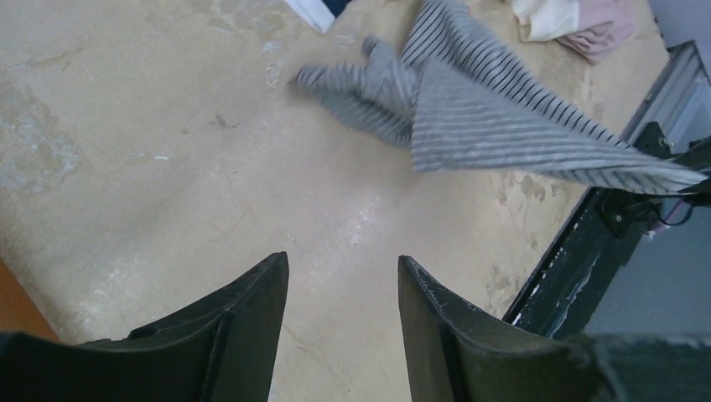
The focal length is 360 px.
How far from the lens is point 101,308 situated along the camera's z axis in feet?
0.844

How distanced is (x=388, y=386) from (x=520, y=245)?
0.231 meters

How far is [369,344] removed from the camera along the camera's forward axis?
1.164ft

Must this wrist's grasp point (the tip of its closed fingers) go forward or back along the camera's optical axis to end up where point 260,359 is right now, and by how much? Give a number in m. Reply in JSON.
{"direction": "back", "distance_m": 0.042}

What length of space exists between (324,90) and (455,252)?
22.3 cm

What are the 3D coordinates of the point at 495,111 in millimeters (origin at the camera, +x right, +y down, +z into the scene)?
(95, -64, 253)

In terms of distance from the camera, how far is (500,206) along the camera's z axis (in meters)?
0.432

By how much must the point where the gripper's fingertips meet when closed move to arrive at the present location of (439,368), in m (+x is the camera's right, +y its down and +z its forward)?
(0.023, 0.009, -0.075)

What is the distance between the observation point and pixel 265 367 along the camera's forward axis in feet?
0.369

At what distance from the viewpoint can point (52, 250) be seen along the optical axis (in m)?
0.245

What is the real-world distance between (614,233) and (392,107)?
422 mm

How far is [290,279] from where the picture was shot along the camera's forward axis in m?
0.319

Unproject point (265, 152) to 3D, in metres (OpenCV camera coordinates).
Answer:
(-0.081, -0.043, 0.308)

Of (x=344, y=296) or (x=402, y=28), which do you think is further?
(x=402, y=28)

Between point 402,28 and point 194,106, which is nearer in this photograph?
point 194,106

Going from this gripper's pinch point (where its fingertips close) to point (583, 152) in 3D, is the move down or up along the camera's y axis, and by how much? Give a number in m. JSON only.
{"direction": "up", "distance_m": 0.055}

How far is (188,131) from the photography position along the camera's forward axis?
0.282 meters

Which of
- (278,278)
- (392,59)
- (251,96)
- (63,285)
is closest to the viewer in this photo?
(278,278)

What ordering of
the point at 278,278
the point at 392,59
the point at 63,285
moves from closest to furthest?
the point at 278,278, the point at 63,285, the point at 392,59

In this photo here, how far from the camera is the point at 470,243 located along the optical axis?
1.350 ft

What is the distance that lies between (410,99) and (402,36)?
120 millimetres

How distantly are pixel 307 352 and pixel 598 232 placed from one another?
43.7 centimetres

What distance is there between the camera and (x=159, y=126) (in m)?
0.273

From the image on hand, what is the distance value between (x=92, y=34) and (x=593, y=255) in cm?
60.5

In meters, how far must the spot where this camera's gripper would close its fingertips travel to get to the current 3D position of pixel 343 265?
0.197

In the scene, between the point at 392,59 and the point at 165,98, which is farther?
the point at 392,59

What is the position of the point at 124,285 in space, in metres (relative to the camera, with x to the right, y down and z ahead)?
(-0.173, 0.061, 0.264)
